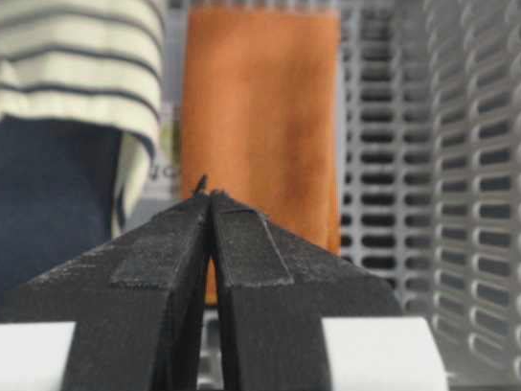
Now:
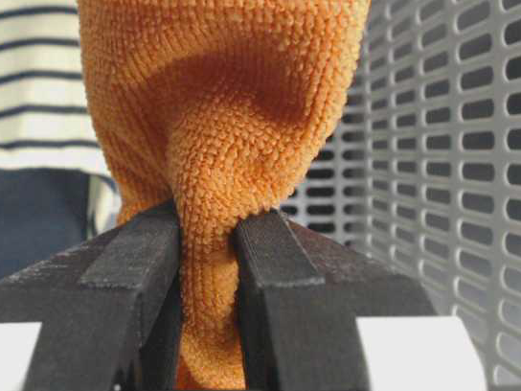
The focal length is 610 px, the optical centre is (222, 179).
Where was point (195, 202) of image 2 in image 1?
out of view
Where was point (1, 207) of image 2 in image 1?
[8, 181]
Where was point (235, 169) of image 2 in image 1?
out of view
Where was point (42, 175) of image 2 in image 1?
[60, 148]
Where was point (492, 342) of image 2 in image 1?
out of view
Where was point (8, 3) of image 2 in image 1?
out of view
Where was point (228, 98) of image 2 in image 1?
out of view
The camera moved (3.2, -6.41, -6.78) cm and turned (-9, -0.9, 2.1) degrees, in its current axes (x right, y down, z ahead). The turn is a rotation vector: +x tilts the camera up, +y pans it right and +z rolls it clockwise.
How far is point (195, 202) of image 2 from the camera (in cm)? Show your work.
Same point in image 1: out of view, so can't triangulate
Depth by eye ≈ 12.5 cm
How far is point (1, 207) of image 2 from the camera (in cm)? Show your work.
Same point in image 1: (8, 181)
Lens distortion: small
With the camera's turn undone = (8, 181) rotated by (9, 0.9, -2.1) degrees = (15, 92)
Shift in y = 92 − 207 = -115 px
Pixels from centre = 92 − 179 = -87 px
Depth = (focal length × move down − pixels from centre × move ahead) / shift = (610 × (-6.41) − (-87) × (-6.78)) / (-115) = (-3910.1 − 589.86) / (-115) = -4499.96 / (-115) = 39.1 cm
